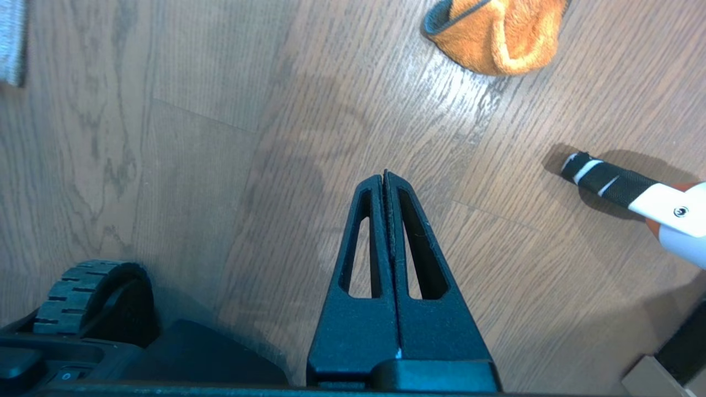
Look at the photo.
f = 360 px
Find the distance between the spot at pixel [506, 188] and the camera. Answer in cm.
Approximately 43.0 centimeters.

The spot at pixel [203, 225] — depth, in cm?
Approximately 46.8 centimeters.

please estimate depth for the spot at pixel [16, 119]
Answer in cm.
Approximately 43.0 centimeters.

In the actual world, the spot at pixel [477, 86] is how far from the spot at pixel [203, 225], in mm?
Approximately 379 millimeters.

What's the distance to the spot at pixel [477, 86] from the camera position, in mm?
Approximately 391 millimeters.

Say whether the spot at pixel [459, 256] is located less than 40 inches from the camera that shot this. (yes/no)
Yes.

